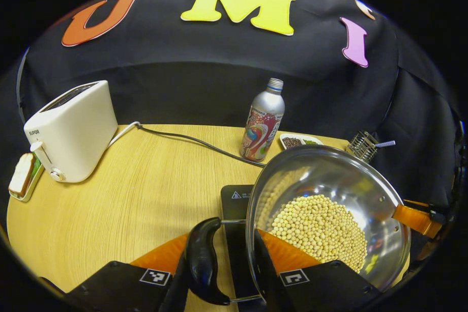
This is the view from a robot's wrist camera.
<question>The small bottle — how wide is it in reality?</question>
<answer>5.7 cm</answer>
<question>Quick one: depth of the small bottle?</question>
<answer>24.5 cm</answer>
